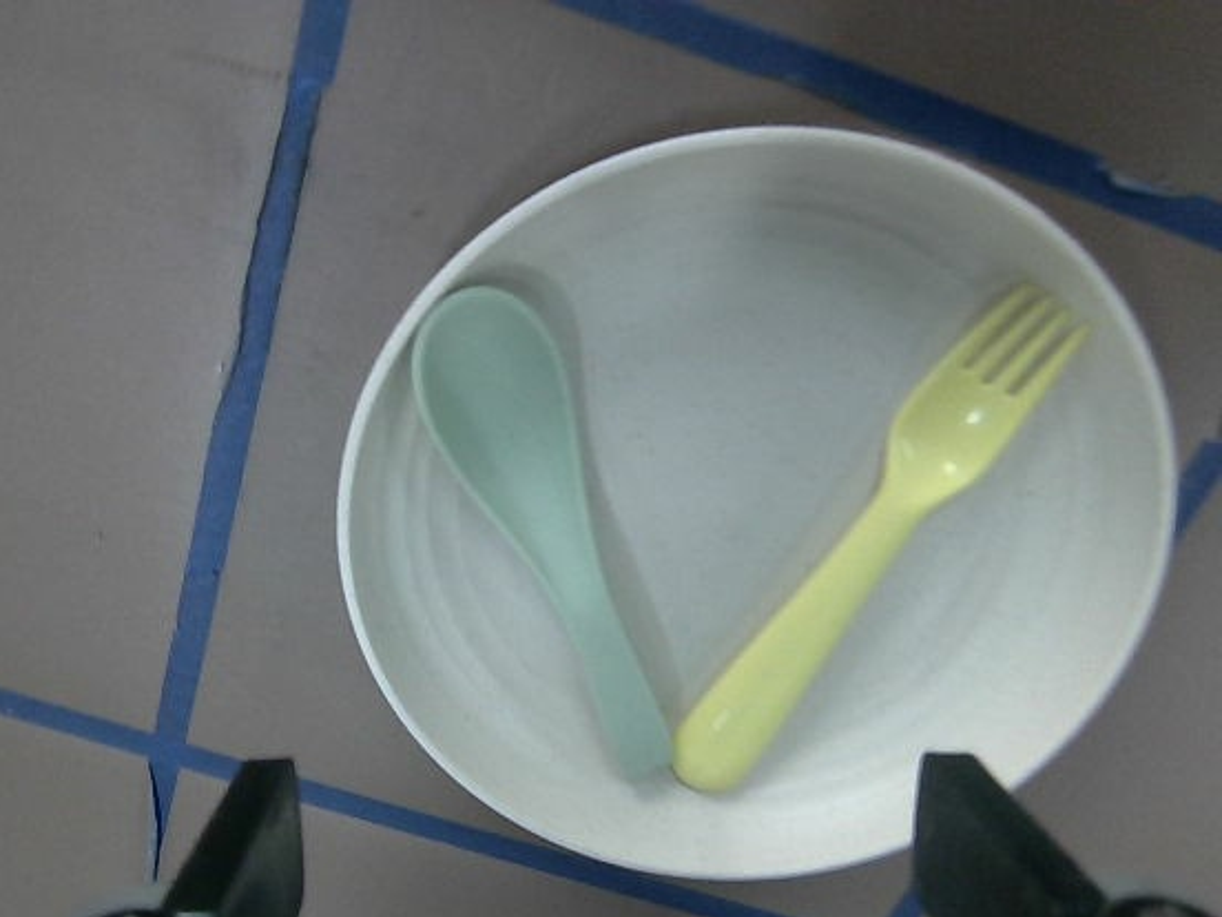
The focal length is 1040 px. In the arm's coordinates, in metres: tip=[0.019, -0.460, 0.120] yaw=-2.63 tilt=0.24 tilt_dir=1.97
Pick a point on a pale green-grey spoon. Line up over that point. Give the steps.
Pale green-grey spoon: pixel (541, 514)
Going straight down, the gripper lands at: (597, 472)
Offset right in the picture ≈ -0.014 m
Offset up in the picture ≈ -0.007 m
Picture right, in the arm's axes = (cos(yaw), sin(yaw)) = (cos(-2.63), sin(-2.63)) = (-0.872, -0.490)
Picture up, in the arm's axes = (-sin(yaw), cos(yaw)) = (0.490, -0.872)
Move = offset right × picture right + offset up × picture up = -0.014 × (-0.872, -0.490) + (-0.007) × (0.490, -0.872) = (0.009, 0.013) m
Target = tip + move = (0.019, -0.460) + (0.009, 0.013) = (0.028, -0.447) m
Length of the move = √(0.009² + 0.013²) = 0.016 m
Lined up already (within 0.02 m)? 0.016 < 0.02, so yes
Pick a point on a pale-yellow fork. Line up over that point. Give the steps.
Pale-yellow fork: pixel (882, 557)
Going straight down, the gripper lands at: (597, 472)
Offset right in the picture ≈ 0.072 m
Offset up in the picture ≈ -0.019 m
Picture right, in the arm's axes = (cos(yaw), sin(yaw)) = (cos(-2.63), sin(-2.63)) = (-0.872, -0.490)
Picture up, in the arm's axes = (-sin(yaw), cos(yaw)) = (0.490, -0.872)
Move = offset right × picture right + offset up × picture up = 0.072 × (-0.872, -0.490) + (-0.019) × (0.490, -0.872) = (-0.072, -0.019) m
Target = tip + move = (0.019, -0.460) + (-0.072, -0.019) = (-0.053, -0.479) m
Length of the move = √((-0.072)² + (-0.019)²) = 0.074 m
Lined up already (within 0.02 m)? 0.074 ≥ 0.02, so no
